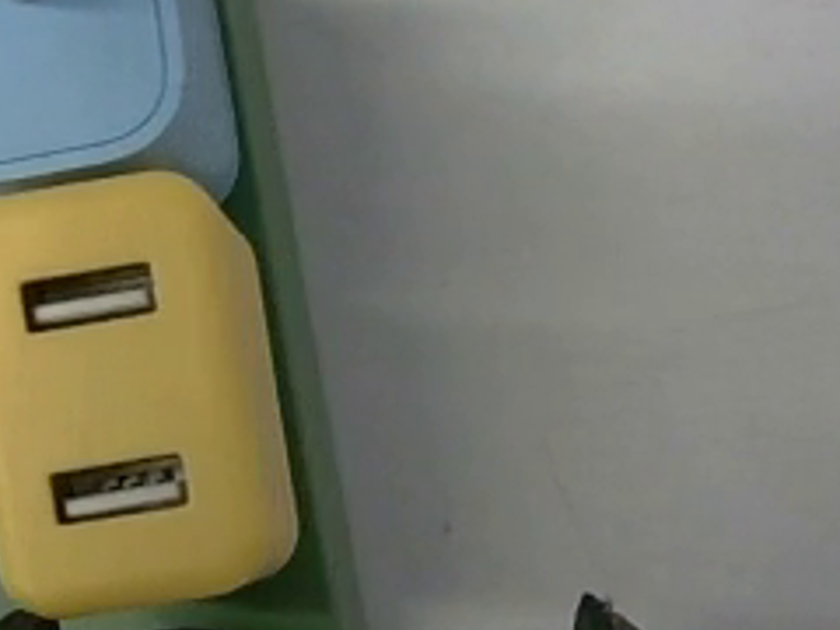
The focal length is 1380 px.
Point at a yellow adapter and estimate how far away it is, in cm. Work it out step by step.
Location: (110, 292)
Edges: (89, 184), (155, 602)
Size in pixels = √((155 − 89)² + (602 − 184)²) = 423 px
True size ≈ 3.6 cm
Distance = focal length × true size / size in pixels = 1380 × 3.6 / 423 = 11.7 cm
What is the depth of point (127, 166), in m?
0.12
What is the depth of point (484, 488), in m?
0.19
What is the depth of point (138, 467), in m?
0.12
